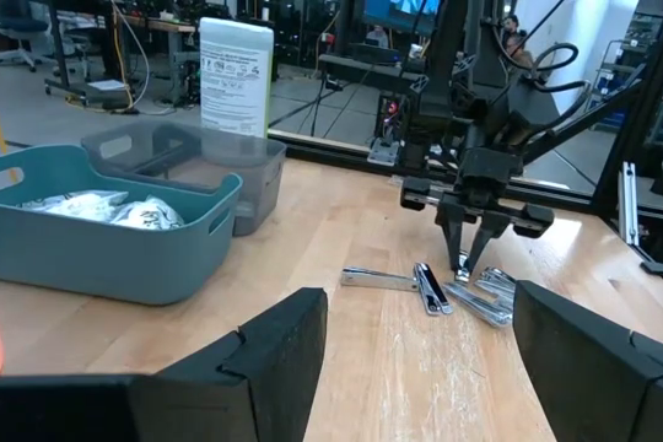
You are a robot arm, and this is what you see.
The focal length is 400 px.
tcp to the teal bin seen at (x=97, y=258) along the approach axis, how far approx. 17.1 cm
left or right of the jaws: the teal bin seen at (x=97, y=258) left
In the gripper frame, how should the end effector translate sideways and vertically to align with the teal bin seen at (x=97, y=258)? left by 22.4 cm and down by 6.8 cm
